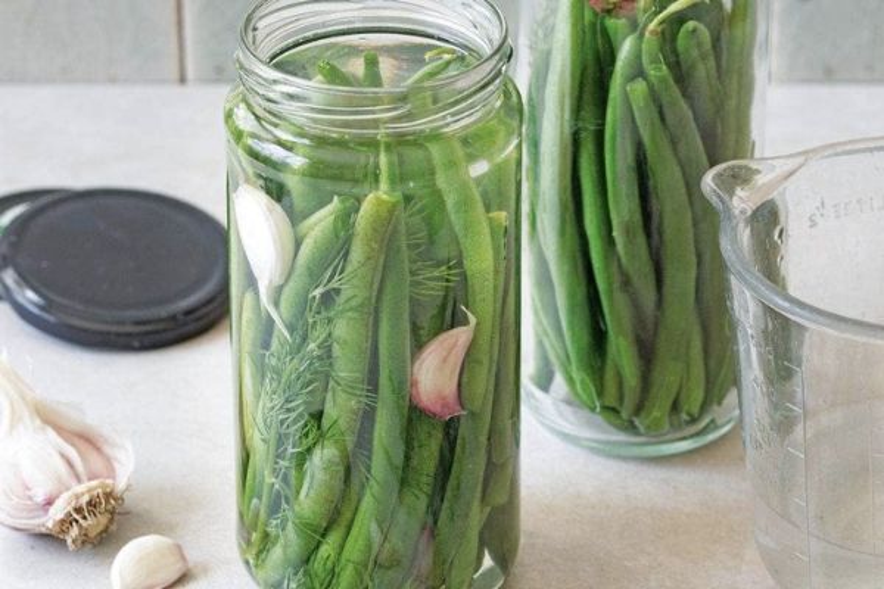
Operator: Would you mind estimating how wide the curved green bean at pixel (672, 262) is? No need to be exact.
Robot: 1 cm
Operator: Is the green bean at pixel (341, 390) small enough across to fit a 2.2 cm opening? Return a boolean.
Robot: true
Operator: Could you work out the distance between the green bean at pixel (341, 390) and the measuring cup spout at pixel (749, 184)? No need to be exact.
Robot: 14 cm
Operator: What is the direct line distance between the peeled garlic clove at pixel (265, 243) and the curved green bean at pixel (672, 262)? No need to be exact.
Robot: 15 cm
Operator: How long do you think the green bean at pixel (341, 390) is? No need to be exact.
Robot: 11 cm
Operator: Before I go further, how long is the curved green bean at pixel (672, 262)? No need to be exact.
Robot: 11 cm
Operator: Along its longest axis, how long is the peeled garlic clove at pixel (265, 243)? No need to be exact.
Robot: 4 cm
